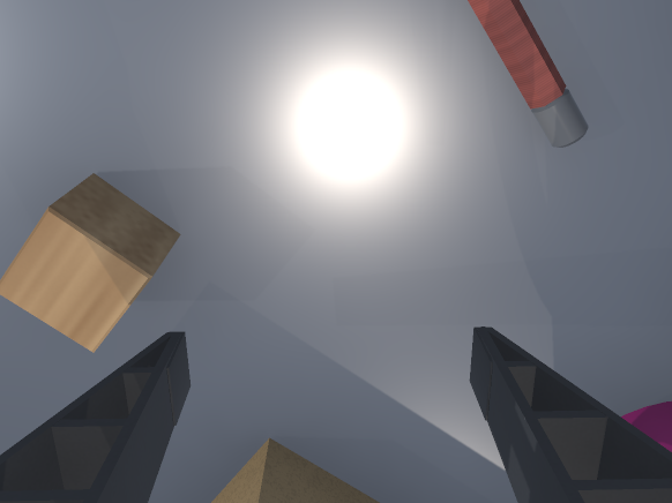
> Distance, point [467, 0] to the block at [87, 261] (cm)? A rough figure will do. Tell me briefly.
12 cm
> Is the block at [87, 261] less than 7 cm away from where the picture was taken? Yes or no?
no
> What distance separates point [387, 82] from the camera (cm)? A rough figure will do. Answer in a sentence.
Point [387, 82] sits about 17 cm away.
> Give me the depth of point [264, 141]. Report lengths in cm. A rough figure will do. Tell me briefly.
Somewhere near 17 cm.
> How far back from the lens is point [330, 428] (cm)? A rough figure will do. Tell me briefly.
Estimated at 22 cm.
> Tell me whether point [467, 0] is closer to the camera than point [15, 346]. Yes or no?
yes
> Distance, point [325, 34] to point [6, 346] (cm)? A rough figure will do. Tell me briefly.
About 15 cm, straight-line.
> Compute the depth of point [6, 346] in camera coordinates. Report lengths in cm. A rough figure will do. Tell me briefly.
20 cm or so.
